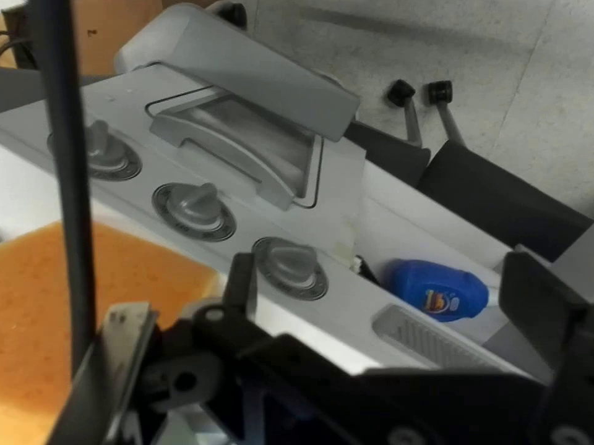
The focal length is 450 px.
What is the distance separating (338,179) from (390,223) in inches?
3.59

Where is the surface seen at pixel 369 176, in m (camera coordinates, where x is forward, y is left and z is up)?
(0.594, -0.095, 0.060)

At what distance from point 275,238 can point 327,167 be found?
19.0 cm

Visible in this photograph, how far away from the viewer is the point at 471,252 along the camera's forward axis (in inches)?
23.89

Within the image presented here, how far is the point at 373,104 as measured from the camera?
1113 millimetres

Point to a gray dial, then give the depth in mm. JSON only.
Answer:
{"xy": [292, 266], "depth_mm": 301}

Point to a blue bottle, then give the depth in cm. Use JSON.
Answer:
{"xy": [431, 290], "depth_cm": 49.4}

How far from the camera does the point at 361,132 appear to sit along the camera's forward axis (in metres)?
0.652

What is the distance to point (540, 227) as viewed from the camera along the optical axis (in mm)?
649

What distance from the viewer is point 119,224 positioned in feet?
0.860

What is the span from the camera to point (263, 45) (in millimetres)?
442

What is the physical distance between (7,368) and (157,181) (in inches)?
6.15

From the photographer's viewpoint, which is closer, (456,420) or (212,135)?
(456,420)

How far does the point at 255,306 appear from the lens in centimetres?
15.1

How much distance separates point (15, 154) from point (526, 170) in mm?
1118

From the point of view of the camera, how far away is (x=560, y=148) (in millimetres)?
1066

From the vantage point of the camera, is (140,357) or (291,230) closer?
(140,357)

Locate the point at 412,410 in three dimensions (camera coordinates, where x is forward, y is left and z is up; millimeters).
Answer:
(80, -20, -33)

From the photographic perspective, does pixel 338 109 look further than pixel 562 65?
No

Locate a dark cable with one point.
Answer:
(65,135)
